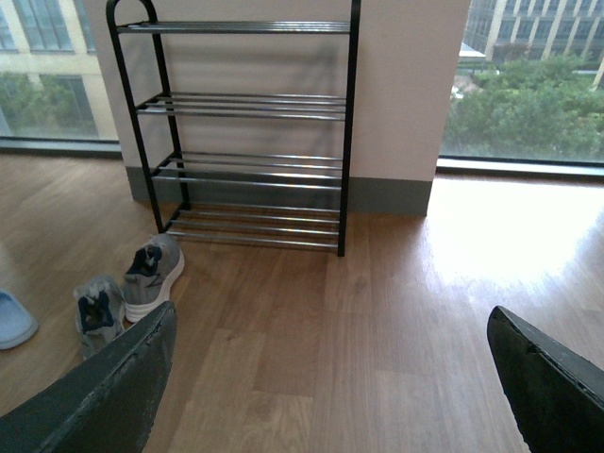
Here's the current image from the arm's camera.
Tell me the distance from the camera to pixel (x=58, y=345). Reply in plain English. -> The image puts pixel (x=58, y=345) at a depth of 71.5 cm.
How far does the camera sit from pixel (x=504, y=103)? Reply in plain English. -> Looking through the camera, pixel (x=504, y=103) is about 128.7 cm away.
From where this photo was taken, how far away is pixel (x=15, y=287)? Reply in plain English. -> The distance from the camera to pixel (x=15, y=287) is 82.7 cm.
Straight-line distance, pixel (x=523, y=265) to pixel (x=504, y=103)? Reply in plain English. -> Pixel (x=523, y=265) and pixel (x=504, y=103) are 65.4 cm apart.
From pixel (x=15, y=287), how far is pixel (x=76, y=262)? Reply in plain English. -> Measured point to point, pixel (x=15, y=287) and pixel (x=76, y=262) are 12.8 cm apart.
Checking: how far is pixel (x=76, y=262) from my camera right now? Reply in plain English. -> The depth of pixel (x=76, y=262) is 89.9 cm.
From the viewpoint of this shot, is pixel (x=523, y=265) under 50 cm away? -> no
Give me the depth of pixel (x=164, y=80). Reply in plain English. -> The z-distance from the camera to pixel (x=164, y=80) is 95.2 cm.
